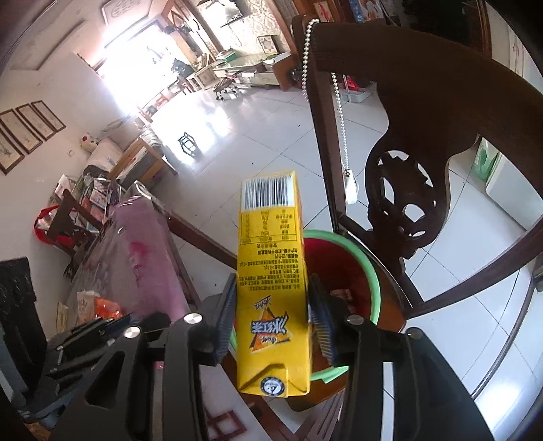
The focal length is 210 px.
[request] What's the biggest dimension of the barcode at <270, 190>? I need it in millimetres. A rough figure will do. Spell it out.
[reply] thirty-one millimetres
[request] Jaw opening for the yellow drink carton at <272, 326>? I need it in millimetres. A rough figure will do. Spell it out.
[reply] thirty-seven millimetres
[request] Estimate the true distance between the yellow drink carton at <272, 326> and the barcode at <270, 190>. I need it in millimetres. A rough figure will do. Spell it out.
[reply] seventy-five millimetres
